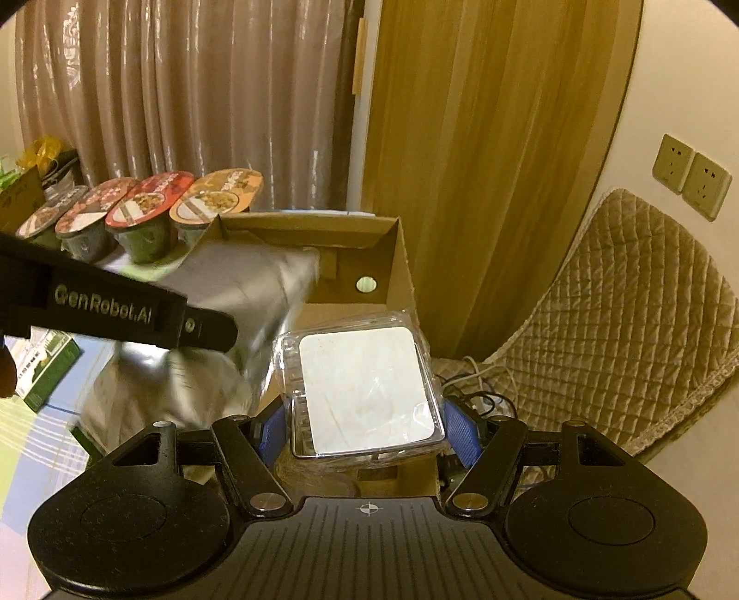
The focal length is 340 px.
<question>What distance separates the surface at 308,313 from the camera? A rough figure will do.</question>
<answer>43cm.</answer>
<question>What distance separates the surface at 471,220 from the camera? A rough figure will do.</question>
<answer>65cm.</answer>
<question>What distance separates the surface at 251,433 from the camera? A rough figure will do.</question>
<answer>9cm.</answer>
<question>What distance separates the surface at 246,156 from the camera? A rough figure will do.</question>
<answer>130cm.</answer>
